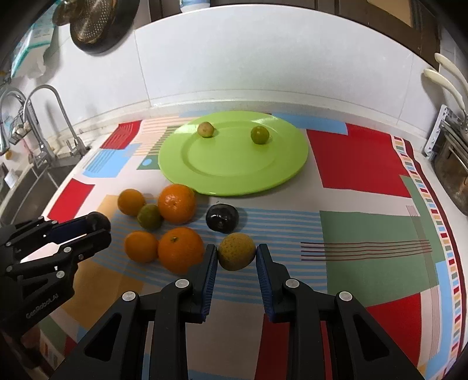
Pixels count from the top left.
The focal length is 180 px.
To grasp the green lime at (259, 134), what opening width is needed? Answer: 2.8 centimeters
At what distance from the camera does the green lime at (259, 134) appear? Answer: 25.5 centimeters
Between the green plate at (225, 164) and the green lime at (259, 134), how far is it? Answer: 7.2 centimeters
depth of the green plate Answer: 24.2 centimeters
